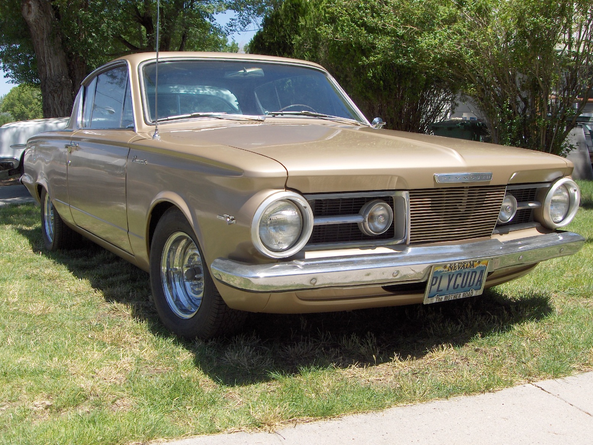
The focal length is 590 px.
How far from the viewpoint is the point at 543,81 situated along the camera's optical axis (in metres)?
7.93

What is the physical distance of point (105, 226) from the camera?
3.99 metres

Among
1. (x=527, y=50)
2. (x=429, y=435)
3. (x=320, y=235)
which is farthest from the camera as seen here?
(x=527, y=50)

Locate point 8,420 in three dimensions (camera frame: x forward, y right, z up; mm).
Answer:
(2349, -1155, -791)

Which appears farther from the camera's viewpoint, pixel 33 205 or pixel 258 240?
pixel 33 205

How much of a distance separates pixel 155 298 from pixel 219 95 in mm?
1362

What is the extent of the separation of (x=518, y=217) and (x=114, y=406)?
2.37 metres

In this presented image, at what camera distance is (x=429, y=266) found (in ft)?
8.92

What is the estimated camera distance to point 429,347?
10.3 ft

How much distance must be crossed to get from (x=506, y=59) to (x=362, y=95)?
3.12 metres

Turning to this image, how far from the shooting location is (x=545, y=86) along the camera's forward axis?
7943 mm

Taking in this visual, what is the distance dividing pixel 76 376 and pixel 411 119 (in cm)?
891

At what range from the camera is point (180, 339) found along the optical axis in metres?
3.17

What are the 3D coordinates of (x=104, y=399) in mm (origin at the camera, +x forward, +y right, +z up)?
(2539, -831, -765)

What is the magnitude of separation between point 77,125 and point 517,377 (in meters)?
3.93

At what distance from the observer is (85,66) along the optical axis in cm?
1394

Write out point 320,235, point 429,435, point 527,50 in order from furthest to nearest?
point 527,50 → point 320,235 → point 429,435

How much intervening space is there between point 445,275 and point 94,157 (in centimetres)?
253

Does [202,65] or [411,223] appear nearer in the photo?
[411,223]

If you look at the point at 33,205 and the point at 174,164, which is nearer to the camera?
the point at 174,164

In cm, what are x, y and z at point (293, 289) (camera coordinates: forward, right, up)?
(248, -1, -29)

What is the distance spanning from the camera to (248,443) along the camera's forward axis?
7.28ft

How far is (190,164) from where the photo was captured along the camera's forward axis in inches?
112
